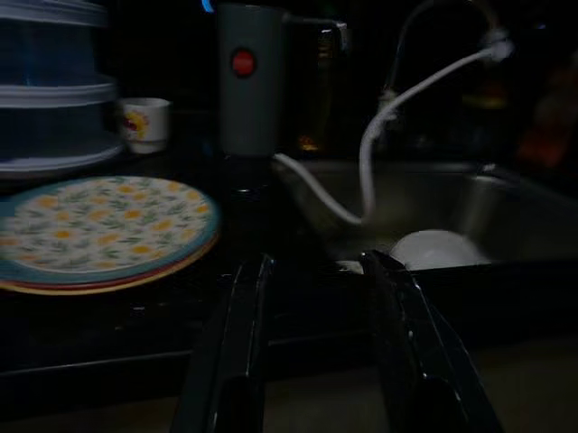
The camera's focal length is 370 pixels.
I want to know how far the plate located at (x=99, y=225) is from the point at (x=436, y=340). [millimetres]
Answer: 354 mm
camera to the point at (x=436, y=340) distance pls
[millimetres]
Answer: 71 mm
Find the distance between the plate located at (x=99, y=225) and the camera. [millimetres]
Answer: 353 mm
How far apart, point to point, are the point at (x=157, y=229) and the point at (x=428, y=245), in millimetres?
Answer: 564 mm
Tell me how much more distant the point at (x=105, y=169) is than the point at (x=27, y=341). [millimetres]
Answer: 290 mm
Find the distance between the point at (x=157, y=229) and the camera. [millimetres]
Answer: 357 mm
